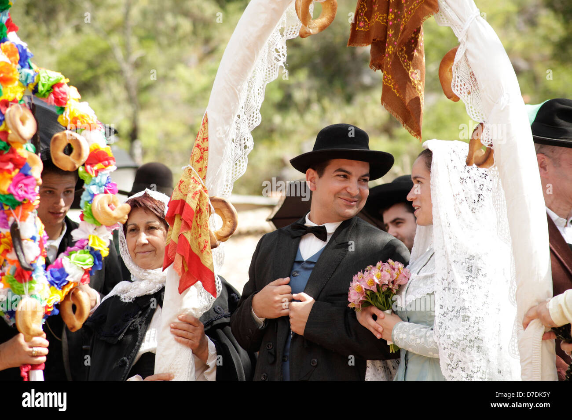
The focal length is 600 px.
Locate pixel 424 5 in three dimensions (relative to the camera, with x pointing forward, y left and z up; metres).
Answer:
(2.47, -0.57, 0.84)

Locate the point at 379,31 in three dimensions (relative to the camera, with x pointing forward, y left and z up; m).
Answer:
(2.64, -0.41, 0.79)

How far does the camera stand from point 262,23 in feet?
9.31

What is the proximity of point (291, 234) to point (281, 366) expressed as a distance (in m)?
0.70

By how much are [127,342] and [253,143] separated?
1.27 metres

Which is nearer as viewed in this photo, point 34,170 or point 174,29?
point 34,170

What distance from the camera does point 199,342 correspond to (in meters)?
2.97

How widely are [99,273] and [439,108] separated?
13027mm

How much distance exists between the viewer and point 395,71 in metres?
2.57

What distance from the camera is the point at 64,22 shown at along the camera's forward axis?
2120cm

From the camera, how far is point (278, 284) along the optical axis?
2949 millimetres

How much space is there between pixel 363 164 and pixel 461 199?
658 millimetres

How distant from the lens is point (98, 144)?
2.72 meters

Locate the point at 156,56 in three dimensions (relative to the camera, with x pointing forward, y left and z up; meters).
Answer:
(20.02, 4.31, 5.13)

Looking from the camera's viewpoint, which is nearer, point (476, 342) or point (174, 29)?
point (476, 342)

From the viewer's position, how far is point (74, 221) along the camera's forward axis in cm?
407

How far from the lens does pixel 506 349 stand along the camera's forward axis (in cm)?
255

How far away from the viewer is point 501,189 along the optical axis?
2500 millimetres

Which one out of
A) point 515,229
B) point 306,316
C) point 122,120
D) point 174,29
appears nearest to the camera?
point 515,229

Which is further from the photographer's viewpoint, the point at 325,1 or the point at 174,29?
the point at 174,29

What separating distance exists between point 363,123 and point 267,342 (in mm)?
16216

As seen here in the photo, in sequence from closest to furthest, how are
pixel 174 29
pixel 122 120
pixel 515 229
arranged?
pixel 515 229
pixel 122 120
pixel 174 29

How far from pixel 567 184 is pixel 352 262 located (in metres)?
1.14
